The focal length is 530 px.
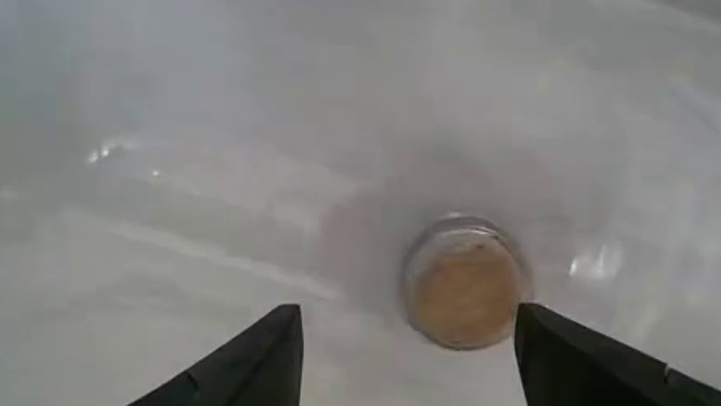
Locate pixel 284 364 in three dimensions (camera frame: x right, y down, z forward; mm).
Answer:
(-13, 27, 87)

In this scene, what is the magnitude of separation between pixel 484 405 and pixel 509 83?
12.9cm

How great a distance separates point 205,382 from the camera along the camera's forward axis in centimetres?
6.9

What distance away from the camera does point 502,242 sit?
0.209 metres

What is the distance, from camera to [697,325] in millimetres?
200

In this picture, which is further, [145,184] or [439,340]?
[145,184]

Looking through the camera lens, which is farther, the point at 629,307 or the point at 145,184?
the point at 145,184

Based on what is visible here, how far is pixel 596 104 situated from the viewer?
0.668 feet

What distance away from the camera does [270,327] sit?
0.091m

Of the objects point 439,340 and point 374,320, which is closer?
point 439,340

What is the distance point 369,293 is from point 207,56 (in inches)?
4.71

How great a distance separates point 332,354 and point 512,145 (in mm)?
113

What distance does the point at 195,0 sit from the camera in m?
0.224

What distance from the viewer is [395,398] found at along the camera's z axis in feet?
0.707

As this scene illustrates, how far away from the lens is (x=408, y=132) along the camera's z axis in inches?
8.40

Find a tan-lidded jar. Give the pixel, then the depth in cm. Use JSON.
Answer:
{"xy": [465, 289], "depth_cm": 15.5}

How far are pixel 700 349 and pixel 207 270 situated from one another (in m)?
0.202

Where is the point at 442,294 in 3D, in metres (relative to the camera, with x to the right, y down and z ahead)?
(0.025, 0.028, 0.157)
